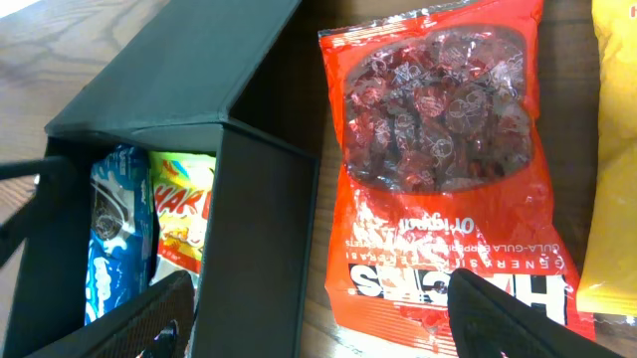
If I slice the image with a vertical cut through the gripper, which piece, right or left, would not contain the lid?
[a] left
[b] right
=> [b]
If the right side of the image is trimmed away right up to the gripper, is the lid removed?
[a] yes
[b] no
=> [b]
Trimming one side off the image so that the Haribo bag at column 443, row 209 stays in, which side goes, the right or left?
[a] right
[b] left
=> [b]
